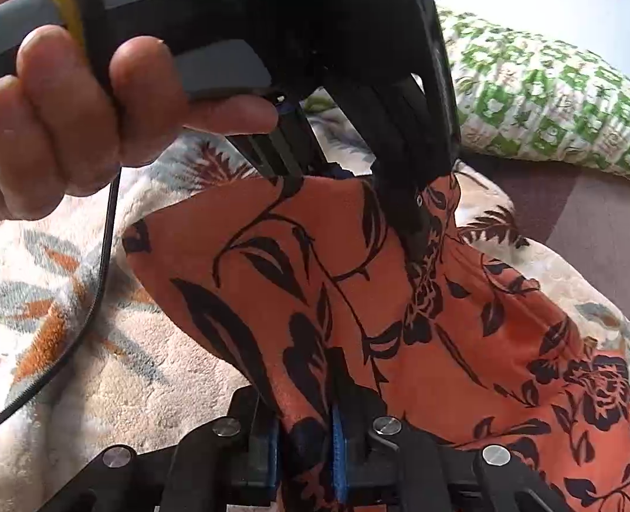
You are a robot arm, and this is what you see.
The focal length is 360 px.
[request] Estimate how far from the lens pixel column 83, row 282 is.
[reply] Roughly 6.2 inches.
[request] Given pixel column 531, row 0 and pixel column 80, row 216, return the one farther from the camera.
[reply] Pixel column 531, row 0.
[request] what depth is pixel column 215, row 339 at
[reply] Roughly 3.3 inches.
